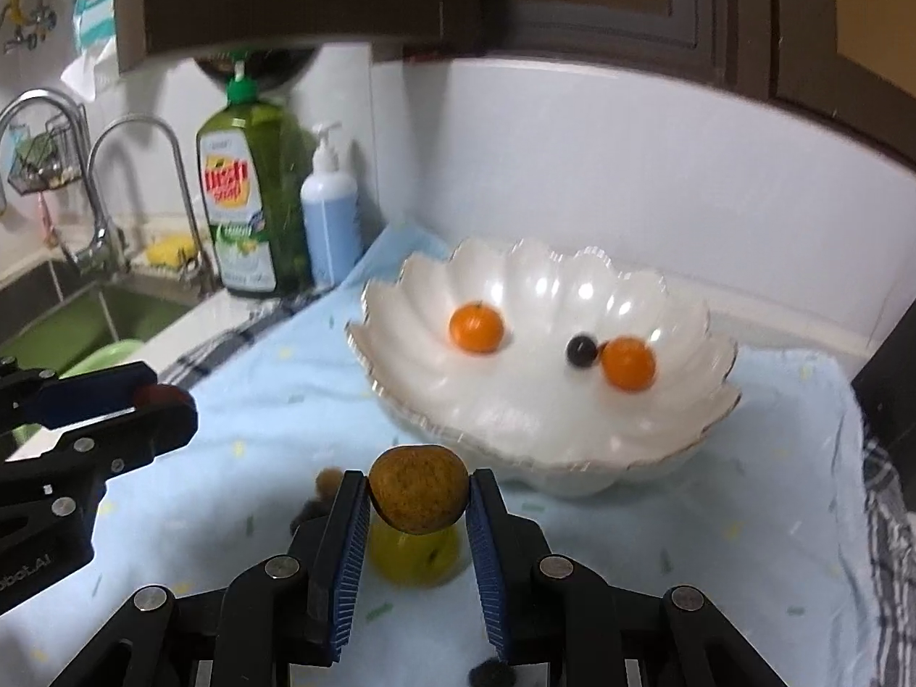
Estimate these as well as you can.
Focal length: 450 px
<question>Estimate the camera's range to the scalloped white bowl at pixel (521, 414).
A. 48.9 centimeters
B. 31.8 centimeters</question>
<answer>B</answer>
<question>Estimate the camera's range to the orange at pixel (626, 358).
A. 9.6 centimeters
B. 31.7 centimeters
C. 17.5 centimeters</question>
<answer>B</answer>
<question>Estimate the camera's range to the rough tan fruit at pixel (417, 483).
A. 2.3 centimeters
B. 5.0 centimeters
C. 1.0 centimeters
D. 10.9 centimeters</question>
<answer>D</answer>
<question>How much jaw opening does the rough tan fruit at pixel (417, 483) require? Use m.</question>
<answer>0.025 meters</answer>
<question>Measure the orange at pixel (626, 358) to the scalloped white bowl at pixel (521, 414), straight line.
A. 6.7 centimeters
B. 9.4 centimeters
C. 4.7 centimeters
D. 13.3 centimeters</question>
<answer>B</answer>
